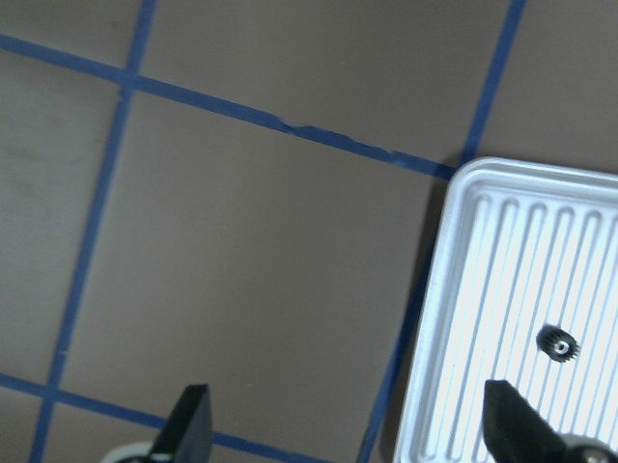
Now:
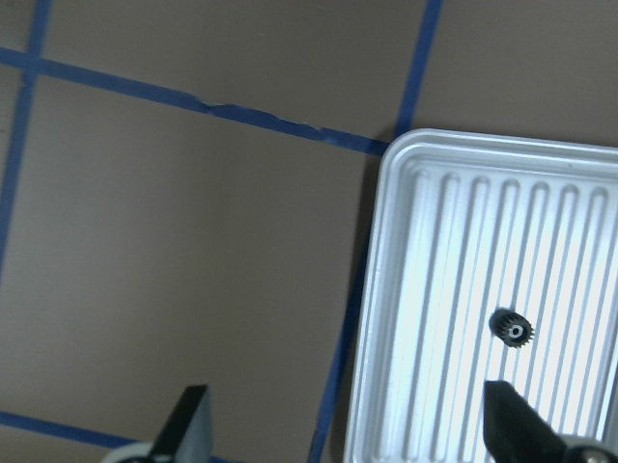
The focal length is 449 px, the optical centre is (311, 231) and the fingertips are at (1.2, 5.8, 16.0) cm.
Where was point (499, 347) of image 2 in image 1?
[545, 360]
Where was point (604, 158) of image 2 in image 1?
out of view
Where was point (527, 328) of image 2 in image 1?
[573, 345]
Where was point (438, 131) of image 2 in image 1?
[502, 160]
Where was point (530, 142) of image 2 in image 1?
[587, 174]
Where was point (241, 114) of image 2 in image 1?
[320, 135]
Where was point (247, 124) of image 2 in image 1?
[324, 145]
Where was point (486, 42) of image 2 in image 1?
[549, 79]
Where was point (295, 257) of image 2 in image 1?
[360, 267]
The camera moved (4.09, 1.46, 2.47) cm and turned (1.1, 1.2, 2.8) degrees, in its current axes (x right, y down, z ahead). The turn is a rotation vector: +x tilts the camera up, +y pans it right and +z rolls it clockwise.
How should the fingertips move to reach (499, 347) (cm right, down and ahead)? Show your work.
In image 1: (545, 360)
Lens distortion: small
With the camera's turn undone = (545, 360) rotated by (-1.1, -1.2, -2.8) degrees = (541, 357)
Shift in x = 541 - 499 = 42 px
Pixels from centre = 541 - 311 = 230 px
Depth = (focal length * move right - pixels from centre * move ahead) / shift = (449 * 4.09 - 230 * 2.47) / 42 = (1836.41 - 568.1) / 42 = 1268.31 / 42 = 30.2 cm
Right of the camera = (x - centre x) * depth / focal length = (499 - 311) * 30.2 / 449 = 12.6 cm
Down from the camera = (y - centre y) * depth / focal length = (347 - 231) * 30.2 / 449 = 7.8 cm
From the fingertips = (right, down, depth) - fingertips = (12.6, 7.8, 30.2) - (1.2, 5.8, 16.0) = (11.4, 2.0, 14.2) cm
Between the fingers? no
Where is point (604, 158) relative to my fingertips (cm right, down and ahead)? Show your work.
In image 1: out of view, so can't triangulate
Estimated depth ≈ 29.4 cm
Right of the camera = (x - centre x) * depth / focal length = (604 - 311) * 29.4 / 449 = 19.2 cm
Down from the camera = (y - centre y) * depth / focal length = (158 - 231) * 29.4 / 449 = -4.8 cm
From the fingertips = (right, down, depth) - fingertips = (19.2, -4.8, 29.4) - (1.2, 5.8, 16.0) = (18.0, -10.6, 13.4) cm
Between the fingers? no
